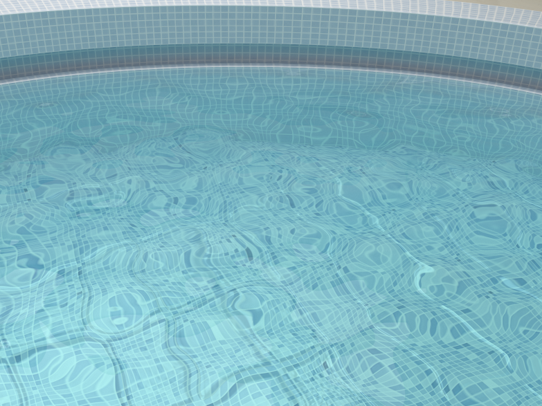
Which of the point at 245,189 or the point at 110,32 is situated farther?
the point at 110,32

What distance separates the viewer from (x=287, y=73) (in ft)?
10.7

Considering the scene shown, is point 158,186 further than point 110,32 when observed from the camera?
No

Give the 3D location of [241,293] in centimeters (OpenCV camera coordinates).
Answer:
(-8, 25, 172)

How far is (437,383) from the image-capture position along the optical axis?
1460mm

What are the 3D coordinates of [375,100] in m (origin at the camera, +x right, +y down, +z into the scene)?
(0.51, -0.50, 2.99)

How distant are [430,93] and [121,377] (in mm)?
2246

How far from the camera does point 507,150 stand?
2.56m

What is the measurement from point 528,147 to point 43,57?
236 centimetres

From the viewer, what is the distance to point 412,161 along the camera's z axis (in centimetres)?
244

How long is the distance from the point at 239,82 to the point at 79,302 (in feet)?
5.74

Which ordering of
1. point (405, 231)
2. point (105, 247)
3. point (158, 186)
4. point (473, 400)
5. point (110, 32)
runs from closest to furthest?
point (473, 400) < point (105, 247) < point (405, 231) < point (158, 186) < point (110, 32)

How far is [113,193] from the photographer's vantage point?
7.07 feet

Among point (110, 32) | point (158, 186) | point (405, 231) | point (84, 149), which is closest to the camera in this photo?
point (405, 231)

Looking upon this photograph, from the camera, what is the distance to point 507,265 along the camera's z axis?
6.14ft

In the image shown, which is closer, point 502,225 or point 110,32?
point 502,225

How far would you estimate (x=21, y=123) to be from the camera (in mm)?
2620

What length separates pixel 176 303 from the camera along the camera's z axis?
1.67 m

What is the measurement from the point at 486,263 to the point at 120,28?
7.06 feet

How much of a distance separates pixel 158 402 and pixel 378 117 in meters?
1.81

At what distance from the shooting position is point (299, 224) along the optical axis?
2.03m

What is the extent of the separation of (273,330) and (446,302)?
1.65ft

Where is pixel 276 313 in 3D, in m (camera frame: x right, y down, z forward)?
(0.02, 0.30, 1.65)
